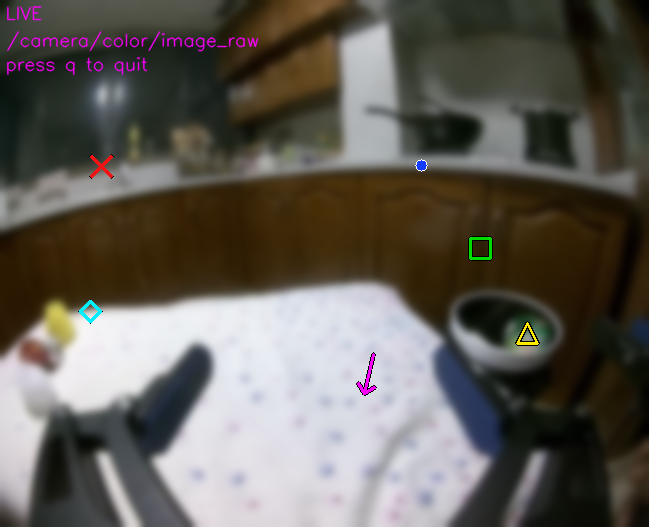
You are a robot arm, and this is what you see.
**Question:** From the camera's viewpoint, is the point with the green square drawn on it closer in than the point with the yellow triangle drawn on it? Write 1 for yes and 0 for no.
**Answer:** 0

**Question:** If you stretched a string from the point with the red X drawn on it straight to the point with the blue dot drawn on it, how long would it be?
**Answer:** 188.7 cm.

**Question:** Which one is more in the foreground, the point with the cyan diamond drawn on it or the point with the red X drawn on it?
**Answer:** The point with the cyan diamond drawn on it.

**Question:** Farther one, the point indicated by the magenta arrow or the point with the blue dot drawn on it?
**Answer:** The point with the blue dot drawn on it.

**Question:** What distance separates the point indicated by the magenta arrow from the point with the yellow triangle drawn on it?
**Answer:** 29.4 cm.

